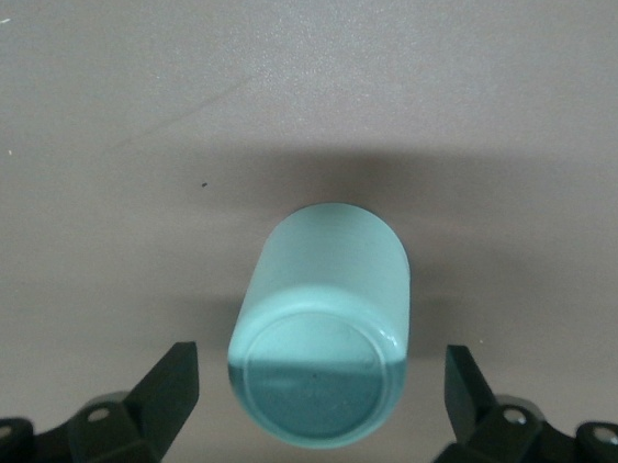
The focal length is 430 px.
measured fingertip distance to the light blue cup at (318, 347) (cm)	4
